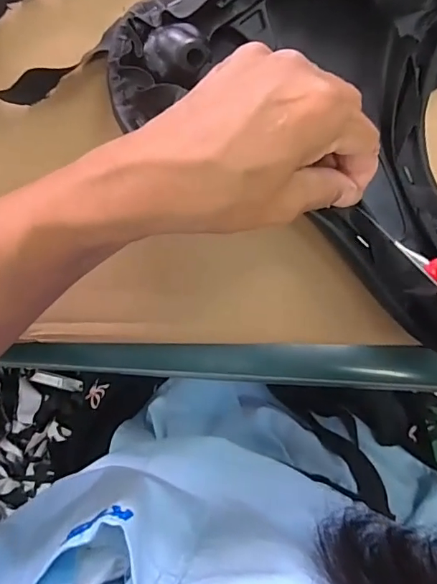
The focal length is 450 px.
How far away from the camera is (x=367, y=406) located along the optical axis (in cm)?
45.9

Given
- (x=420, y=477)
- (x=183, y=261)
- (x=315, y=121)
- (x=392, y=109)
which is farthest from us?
(x=420, y=477)

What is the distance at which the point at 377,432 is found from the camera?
452mm

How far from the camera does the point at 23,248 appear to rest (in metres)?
0.16

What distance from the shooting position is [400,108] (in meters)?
0.22

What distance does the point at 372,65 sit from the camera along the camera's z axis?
22.3 cm

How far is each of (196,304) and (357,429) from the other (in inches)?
9.30

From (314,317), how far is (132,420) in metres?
0.23

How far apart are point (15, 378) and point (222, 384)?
0.75 metres

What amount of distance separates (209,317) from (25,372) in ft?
2.85

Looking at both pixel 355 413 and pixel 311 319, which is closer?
pixel 311 319

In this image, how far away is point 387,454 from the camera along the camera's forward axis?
1.457ft

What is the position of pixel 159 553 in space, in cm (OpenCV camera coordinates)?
(-2.8, 11.5, 22.5)

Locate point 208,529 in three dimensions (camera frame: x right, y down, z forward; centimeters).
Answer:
(-0.8, 12.1, 26.3)

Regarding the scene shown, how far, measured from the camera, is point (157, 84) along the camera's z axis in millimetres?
205

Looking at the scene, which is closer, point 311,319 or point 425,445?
point 311,319

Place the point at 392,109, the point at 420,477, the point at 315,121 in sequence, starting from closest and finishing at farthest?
the point at 315,121
the point at 392,109
the point at 420,477

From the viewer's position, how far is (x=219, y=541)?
251mm

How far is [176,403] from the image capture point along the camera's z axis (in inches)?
16.51

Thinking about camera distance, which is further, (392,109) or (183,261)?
(183,261)

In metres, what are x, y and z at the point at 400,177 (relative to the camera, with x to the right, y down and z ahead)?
(0.092, -0.060, 0.239)

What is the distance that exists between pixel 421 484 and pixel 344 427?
0.230ft

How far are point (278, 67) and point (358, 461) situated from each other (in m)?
0.35
